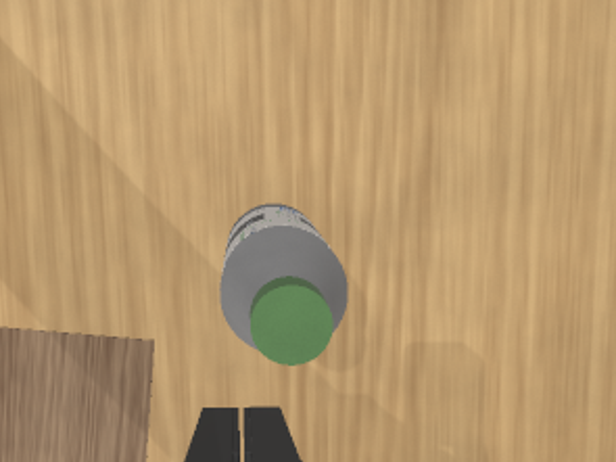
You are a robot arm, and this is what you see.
gripper advance to level with the spot at (x=80, y=30): 21.5 centimetres
the bottle left/right of gripper: right
the bottle ahead of fingertips along the gripper's axis: 8.2 centimetres
sideways and up-down fingertip shift to the spot at (x=80, y=30): 9.1 centimetres left / 13.1 centimetres up
